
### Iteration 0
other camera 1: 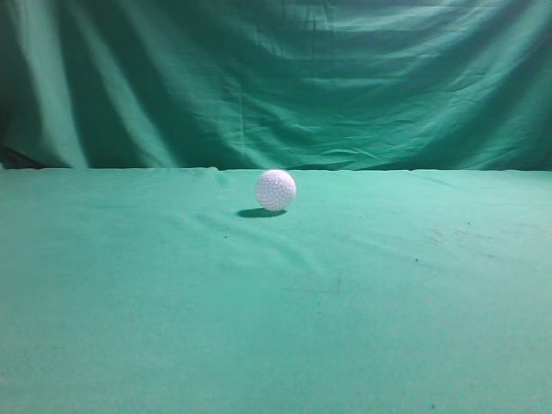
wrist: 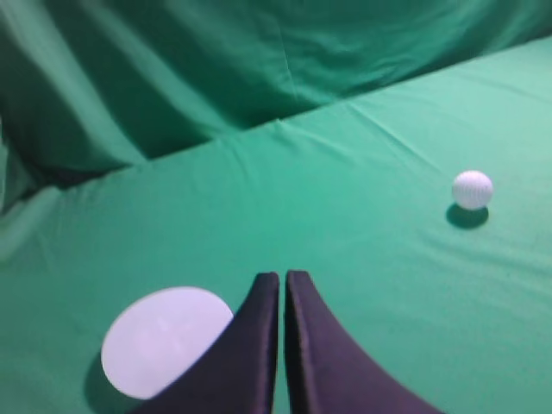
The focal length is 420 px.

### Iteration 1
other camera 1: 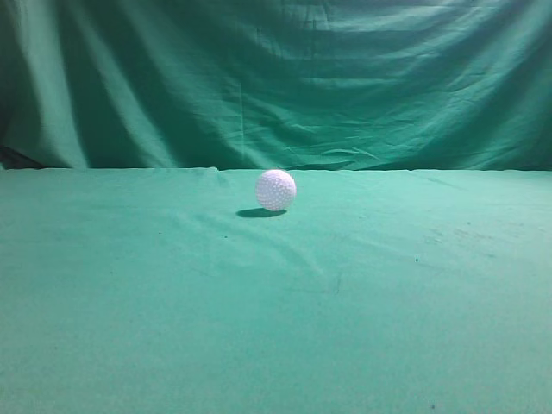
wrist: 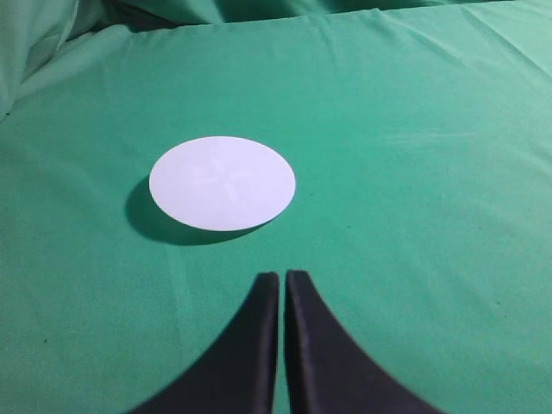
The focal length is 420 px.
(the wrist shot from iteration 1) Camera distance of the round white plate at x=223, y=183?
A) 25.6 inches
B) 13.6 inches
B
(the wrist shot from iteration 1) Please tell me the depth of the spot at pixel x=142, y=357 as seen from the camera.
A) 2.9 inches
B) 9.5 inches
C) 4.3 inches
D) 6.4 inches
B
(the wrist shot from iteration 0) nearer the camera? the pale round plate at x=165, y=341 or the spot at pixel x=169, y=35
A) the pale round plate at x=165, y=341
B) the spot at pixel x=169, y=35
A
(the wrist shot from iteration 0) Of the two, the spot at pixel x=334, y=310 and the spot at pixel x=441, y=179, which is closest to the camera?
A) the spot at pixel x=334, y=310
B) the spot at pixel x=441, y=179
A
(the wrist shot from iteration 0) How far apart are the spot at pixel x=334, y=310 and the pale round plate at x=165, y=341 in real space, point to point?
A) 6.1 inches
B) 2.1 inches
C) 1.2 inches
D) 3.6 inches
A
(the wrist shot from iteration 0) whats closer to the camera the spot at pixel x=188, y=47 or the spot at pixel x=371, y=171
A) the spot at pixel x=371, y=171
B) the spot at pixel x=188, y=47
A
